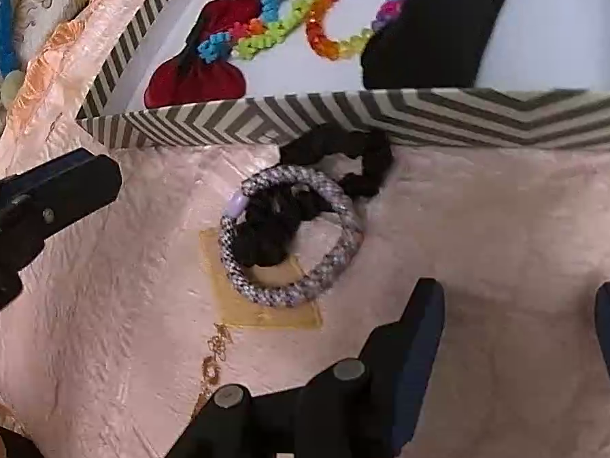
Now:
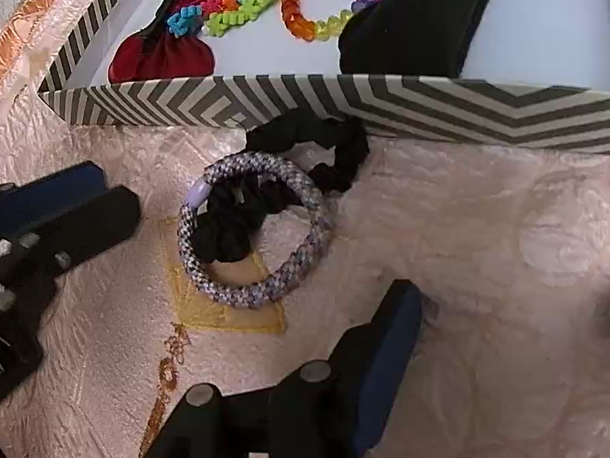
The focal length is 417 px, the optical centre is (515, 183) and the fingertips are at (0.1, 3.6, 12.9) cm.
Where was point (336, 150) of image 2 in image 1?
[362, 160]
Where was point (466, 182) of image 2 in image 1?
[485, 182]
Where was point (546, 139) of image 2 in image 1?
[555, 139]
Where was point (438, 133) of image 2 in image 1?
[455, 139]
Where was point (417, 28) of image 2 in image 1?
[432, 42]
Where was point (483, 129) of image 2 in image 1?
[497, 133]
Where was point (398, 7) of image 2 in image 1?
[413, 23]
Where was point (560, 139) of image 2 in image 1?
[568, 138]
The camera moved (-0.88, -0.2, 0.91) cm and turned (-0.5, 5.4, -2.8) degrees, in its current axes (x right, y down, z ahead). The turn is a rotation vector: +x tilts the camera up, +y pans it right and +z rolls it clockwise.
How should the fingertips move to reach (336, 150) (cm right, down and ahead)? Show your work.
Match in image 1: (362, 160)
Lens distortion: too large to triangulate
Depth ≈ 13.1 cm
Right of the camera ≈ -6.0 cm
Down from the camera ≈ -1.1 cm
Offset = (right, down, depth) - fingertips = (-6.0, -1.1, 13.1) - (0.1, 3.6, 12.9) = (-6.1, -4.7, 0.2) cm
If I closed now, would that point be between the fingertips? no
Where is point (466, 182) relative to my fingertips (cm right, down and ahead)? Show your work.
Match in image 1: (485, 182)
Lens distortion: small
Corrected for the turn = (485, 182) rotated by (0.5, -5.4, 2.8) degrees = (445, 176)
Parallax in x = 445 - 466 = -21 px
Pixels from centre = 445 - 515 = -70 px
Depth = (focal length * move right - pixels from centre * move ahead) / parallax = (417 * (-0.88) - (-70) * 0.91) / (-21) = (-366.96 - (-63.7)) / (-21) = -303.26 / (-21) = 14.4 cm
Right of the camera = (x - centre x) * depth / focal length = (466 - 515) * 14.4 / 417 = -1.7 cm
Down from the camera = (y - centre y) * depth / focal length = (182 - 183) * 14.4 / 417 = 0.0 cm
Offset = (right, down, depth) - fingertips = (-1.7, 0.0, 14.4) - (0.1, 3.6, 12.9) = (-1.8, -3.6, 1.5) cm
If I closed now, would that point be between the fingertips? no
